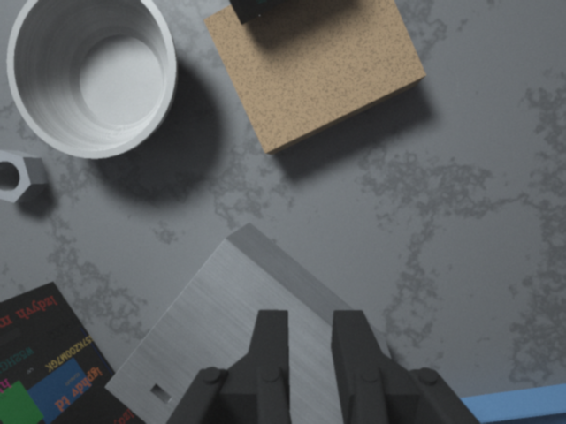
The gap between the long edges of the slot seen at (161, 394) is 0.6 centimeters.
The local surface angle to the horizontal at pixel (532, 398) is 90 degrees.
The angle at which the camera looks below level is 81 degrees.
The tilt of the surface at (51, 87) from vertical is 34 degrees.
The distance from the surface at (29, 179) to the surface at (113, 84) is 8.5 centimeters.
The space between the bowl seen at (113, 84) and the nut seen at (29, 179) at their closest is 3.6 centimeters.
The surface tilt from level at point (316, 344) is 0 degrees.
